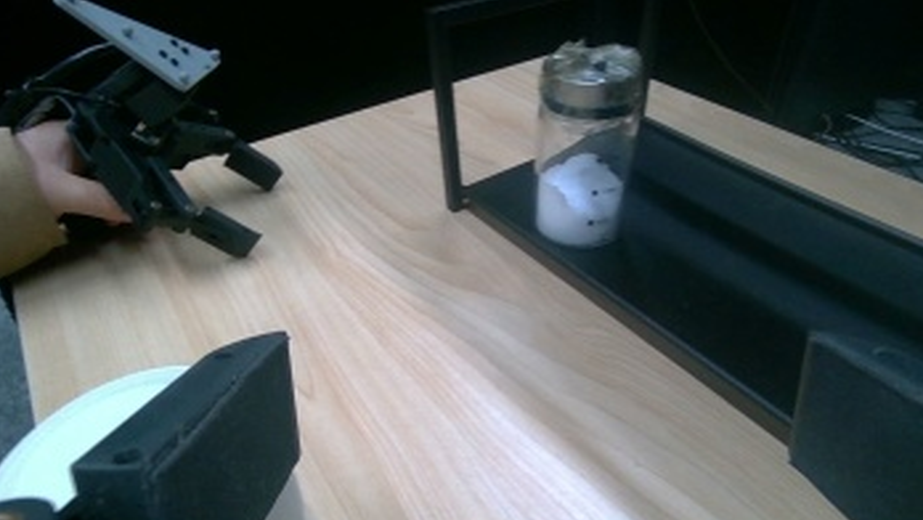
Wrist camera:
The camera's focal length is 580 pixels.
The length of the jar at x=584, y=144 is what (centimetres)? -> 13.0 centimeters.
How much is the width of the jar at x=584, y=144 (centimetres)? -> 6.6 centimeters.
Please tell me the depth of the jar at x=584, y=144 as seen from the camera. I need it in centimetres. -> 37.5 centimeters.
